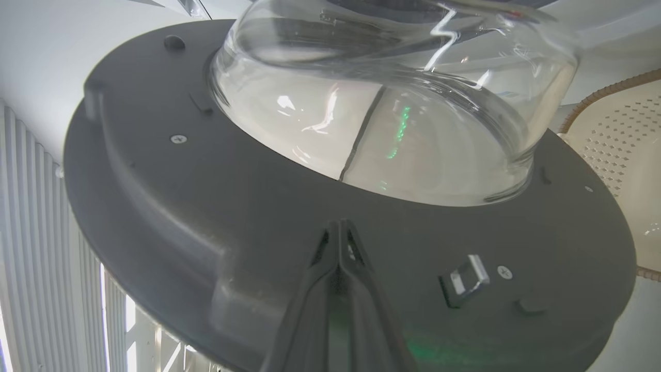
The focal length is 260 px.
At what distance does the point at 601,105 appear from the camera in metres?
0.334

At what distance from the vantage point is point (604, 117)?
0.342 metres

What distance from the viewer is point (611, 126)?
34.6cm
